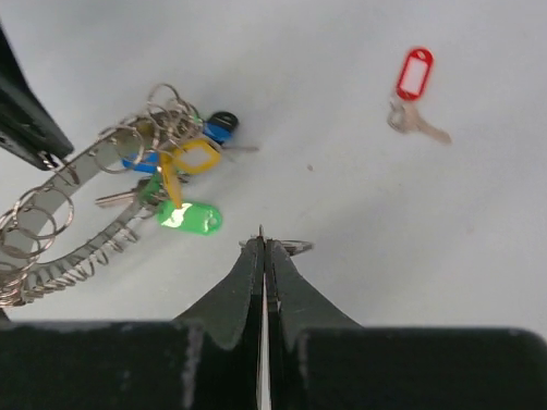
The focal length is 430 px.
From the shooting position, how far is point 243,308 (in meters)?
0.086

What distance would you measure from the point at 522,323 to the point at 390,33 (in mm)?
250

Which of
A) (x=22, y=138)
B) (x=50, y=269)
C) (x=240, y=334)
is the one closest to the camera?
(x=240, y=334)

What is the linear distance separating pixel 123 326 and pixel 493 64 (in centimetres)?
39.1

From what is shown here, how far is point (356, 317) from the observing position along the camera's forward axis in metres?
0.316

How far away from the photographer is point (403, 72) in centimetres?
34.4

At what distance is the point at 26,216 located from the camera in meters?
0.175

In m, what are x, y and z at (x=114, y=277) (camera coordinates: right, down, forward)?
(-0.117, 0.054, 0.313)

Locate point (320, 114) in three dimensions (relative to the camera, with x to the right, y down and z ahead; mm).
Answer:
(37, -72, 338)

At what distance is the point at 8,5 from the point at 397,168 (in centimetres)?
34.0

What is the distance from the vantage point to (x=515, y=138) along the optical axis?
1.120 ft

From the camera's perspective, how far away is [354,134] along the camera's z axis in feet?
1.104

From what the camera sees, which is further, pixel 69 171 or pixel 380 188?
pixel 380 188

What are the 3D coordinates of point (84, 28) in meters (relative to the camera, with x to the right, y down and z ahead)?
(-0.153, -0.143, 0.338)

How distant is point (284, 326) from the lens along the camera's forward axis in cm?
7.6

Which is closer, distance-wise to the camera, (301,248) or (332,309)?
(332,309)

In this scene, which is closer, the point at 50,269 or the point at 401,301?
the point at 50,269

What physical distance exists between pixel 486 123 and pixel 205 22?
242 millimetres

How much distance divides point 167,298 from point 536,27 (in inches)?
14.71

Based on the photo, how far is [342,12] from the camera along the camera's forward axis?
1.150ft

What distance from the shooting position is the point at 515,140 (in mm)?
341

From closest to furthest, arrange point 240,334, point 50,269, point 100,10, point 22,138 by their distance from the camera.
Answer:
1. point 240,334
2. point 22,138
3. point 50,269
4. point 100,10

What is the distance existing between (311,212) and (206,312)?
0.806 ft
